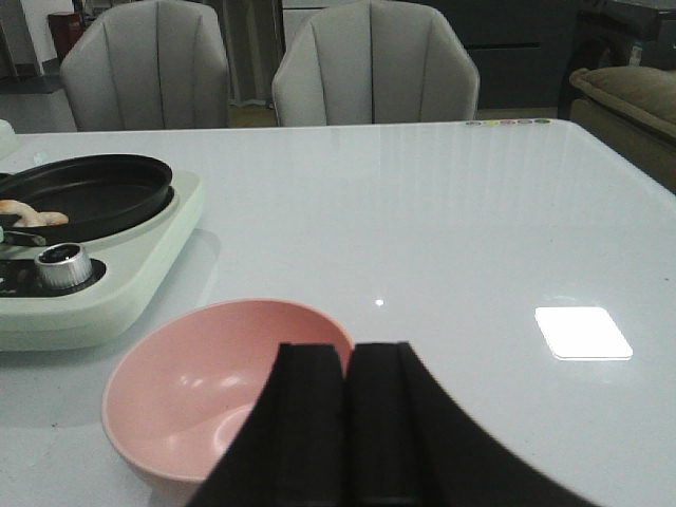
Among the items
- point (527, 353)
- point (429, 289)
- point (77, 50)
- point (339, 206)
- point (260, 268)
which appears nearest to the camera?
point (527, 353)

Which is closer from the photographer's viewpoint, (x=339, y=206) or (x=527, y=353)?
(x=527, y=353)

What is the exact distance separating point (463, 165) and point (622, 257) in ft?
0.883

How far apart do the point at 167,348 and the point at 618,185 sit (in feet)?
1.825

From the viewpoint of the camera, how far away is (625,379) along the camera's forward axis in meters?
0.347

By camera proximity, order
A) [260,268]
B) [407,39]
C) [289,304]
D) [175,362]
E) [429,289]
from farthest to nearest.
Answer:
[407,39] > [260,268] > [429,289] > [289,304] > [175,362]

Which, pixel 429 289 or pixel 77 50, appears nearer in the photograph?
pixel 429 289

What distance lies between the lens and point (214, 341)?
1.143 feet

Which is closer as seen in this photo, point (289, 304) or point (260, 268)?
point (289, 304)

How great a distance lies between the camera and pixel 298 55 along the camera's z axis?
1.236 meters

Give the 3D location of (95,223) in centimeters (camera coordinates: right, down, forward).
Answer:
(-19.1, -1.4, 41.8)

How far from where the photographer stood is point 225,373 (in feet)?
1.137

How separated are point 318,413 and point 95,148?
0.849 m

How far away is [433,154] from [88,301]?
0.531 m

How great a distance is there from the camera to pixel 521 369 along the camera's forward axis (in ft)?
1.177

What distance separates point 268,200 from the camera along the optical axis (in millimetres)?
631

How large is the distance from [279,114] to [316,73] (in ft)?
0.474

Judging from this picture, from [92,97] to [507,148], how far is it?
1257 mm

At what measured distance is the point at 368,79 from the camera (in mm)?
1310

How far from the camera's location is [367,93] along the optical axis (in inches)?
51.76

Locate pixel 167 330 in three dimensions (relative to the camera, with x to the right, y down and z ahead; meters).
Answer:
(-0.103, 0.054, 0.320)

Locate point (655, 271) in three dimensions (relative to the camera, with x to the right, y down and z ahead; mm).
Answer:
(280, 27, 458)

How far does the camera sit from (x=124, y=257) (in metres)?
0.397
